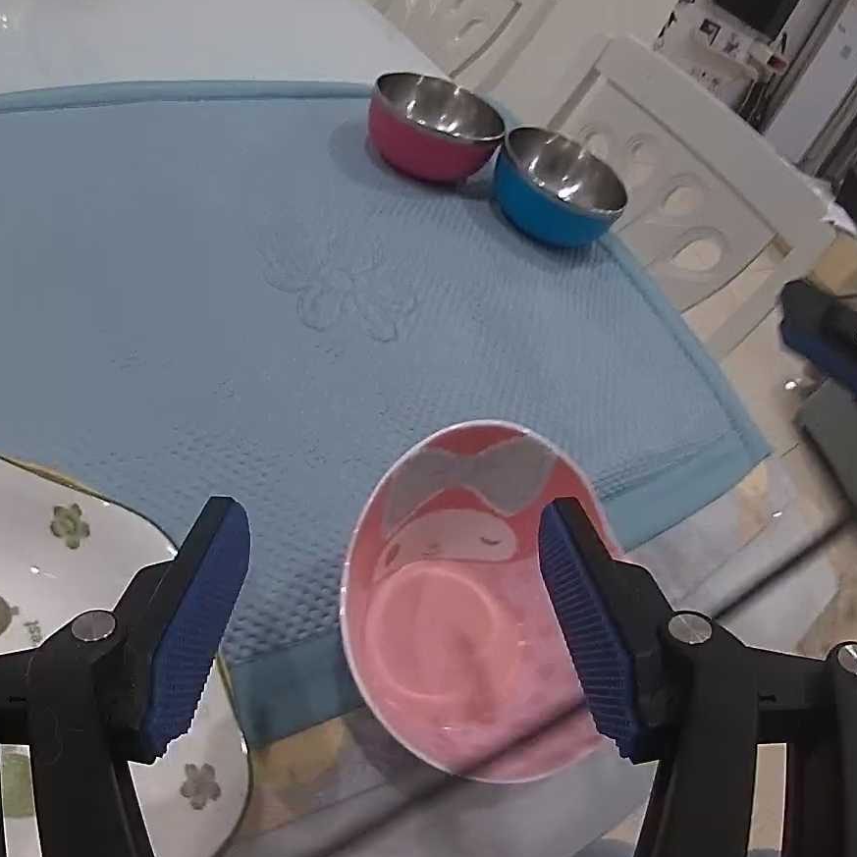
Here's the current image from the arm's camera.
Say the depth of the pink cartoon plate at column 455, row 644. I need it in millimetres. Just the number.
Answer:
253
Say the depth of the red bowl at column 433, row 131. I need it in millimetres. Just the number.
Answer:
445
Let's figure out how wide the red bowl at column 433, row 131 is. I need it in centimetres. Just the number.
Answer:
10.7
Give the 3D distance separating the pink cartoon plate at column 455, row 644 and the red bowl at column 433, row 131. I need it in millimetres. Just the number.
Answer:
360
